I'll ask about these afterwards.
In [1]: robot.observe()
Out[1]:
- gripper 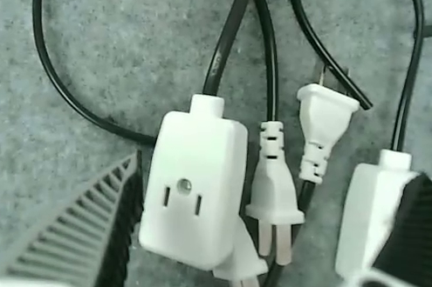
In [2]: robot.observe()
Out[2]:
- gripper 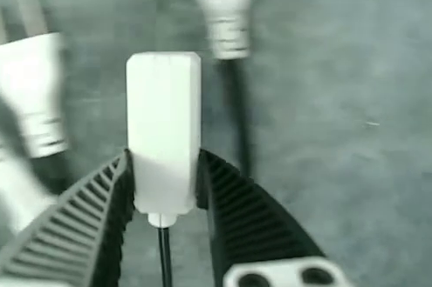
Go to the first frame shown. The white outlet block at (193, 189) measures 3.0 centimetres across.
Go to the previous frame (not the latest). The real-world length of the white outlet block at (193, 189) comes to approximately 5.1 centimetres.
